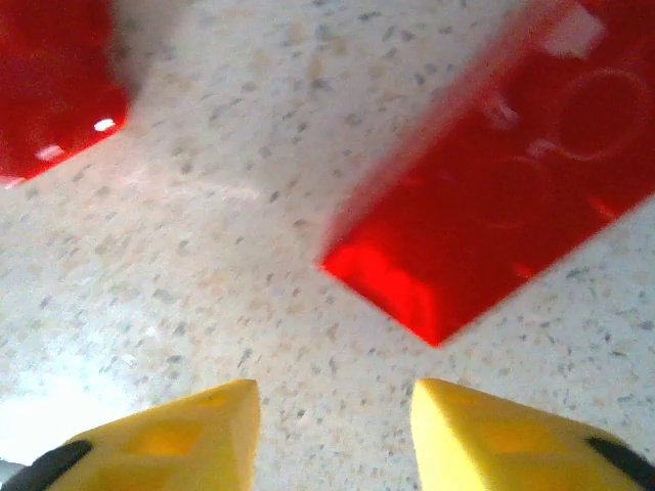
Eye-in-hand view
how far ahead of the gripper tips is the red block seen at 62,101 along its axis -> 0.005 metres.
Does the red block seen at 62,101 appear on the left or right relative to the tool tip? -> Left.
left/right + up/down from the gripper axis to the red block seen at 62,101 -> Left: 0.048 metres, up: 0.065 metres.
